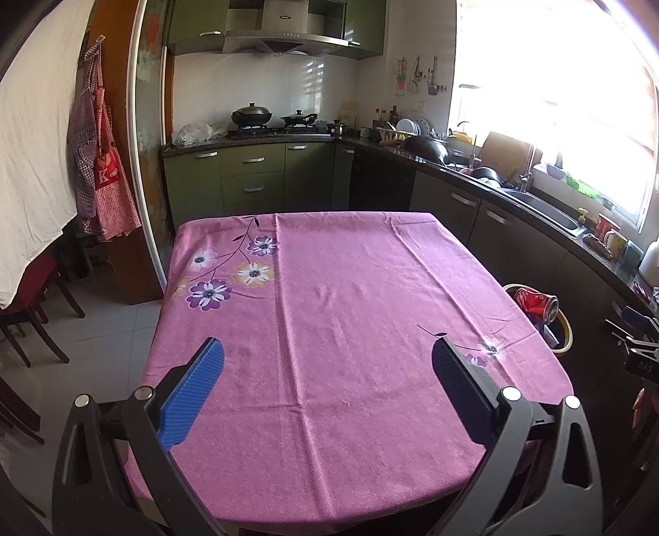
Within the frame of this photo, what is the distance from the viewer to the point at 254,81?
5.394 feet

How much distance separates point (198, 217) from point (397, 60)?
2.058m

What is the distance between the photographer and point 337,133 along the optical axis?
74.02 inches

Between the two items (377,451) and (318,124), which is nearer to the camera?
(377,451)

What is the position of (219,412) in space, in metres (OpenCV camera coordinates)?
(-0.109, 0.145, 0.211)

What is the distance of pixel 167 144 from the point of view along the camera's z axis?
139.1cm

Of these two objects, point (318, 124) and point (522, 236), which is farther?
point (318, 124)

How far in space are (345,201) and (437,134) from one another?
0.839 meters

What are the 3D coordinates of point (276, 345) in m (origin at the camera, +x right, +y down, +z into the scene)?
(-0.060, 0.091, 0.293)

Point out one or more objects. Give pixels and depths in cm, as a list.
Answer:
- pink flowered tablecloth (329, 309): 35.3 cm

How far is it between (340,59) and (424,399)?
2635 millimetres

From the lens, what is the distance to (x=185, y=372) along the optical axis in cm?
8.0

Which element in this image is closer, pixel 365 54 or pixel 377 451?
pixel 377 451

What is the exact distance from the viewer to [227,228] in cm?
50.3

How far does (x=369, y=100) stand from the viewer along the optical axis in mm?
1920

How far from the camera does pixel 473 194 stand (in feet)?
2.807

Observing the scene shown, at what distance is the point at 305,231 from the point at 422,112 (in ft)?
5.496

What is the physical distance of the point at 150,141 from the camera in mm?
1066
